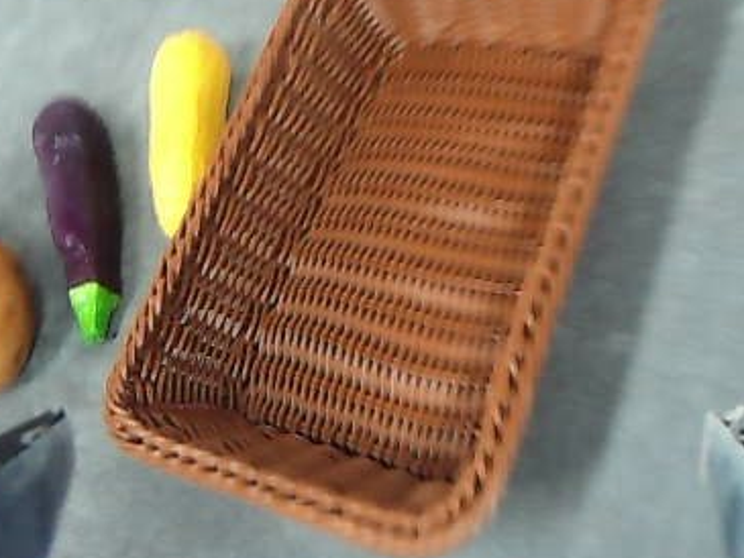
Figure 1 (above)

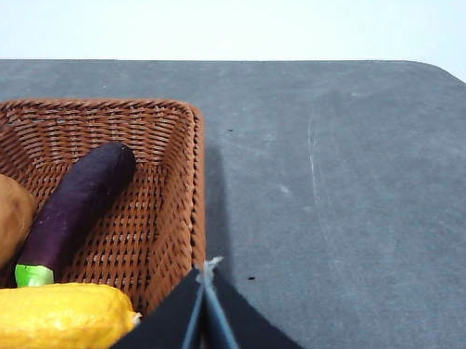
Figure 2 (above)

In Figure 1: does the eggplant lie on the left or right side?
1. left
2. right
1

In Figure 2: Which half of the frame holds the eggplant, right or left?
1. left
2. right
1

